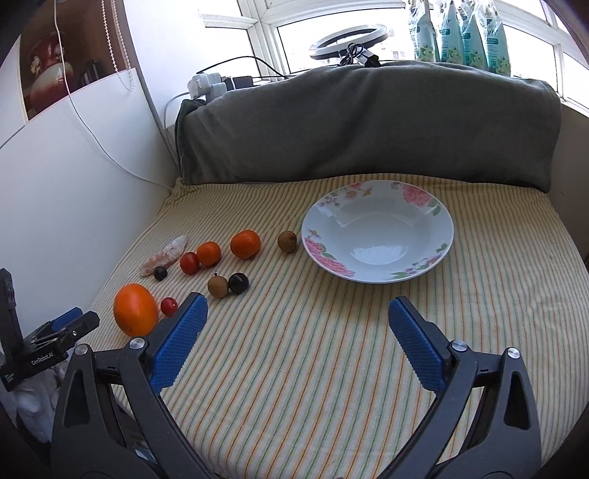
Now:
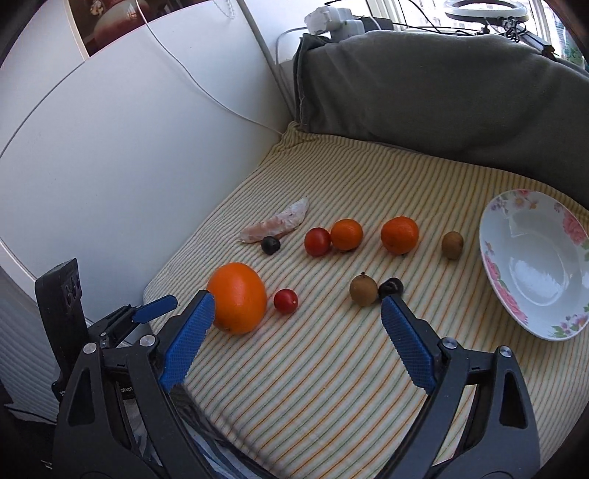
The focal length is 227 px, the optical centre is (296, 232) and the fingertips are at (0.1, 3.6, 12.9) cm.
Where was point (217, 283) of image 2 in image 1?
[118, 299]
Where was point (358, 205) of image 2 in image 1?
[222, 232]
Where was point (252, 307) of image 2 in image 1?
[145, 312]
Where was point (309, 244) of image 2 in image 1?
[183, 265]
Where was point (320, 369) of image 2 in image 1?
[195, 348]
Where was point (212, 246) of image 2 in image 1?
[121, 284]
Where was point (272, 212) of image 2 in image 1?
[161, 249]
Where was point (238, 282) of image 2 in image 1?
[133, 295]
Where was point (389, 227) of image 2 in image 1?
[234, 239]
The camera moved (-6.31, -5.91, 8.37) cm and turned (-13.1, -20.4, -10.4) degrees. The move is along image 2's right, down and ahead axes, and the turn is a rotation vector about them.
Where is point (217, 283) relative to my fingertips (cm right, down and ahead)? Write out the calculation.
Same point in image 1: (118, 299)
Lens distortion: too large to triangulate
Depth ≈ 20.1 cm
Right of the camera ≈ -7.5 cm
Down from the camera ≈ 4.7 cm
From the fingertips = (right, down, depth) - fingertips = (-7.5, 4.7, 20.1) - (0.1, 3.6, 12.9) = (-7.6, 1.1, 7.2) cm
Would closing now pinch that exact spot? no
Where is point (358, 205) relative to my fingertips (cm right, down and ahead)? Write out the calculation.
Same point in image 1: (222, 232)
Lens distortion: too large to triangulate
Depth ≈ 28.5 cm
Right of the camera ≈ 8.1 cm
Down from the camera ≈ -3.5 cm
From the fingertips = (right, down, depth) - fingertips = (8.1, -3.5, 28.5) - (0.1, 3.6, 12.9) = (8.0, -7.1, 15.6) cm
Would closing now pinch that exact spot? no
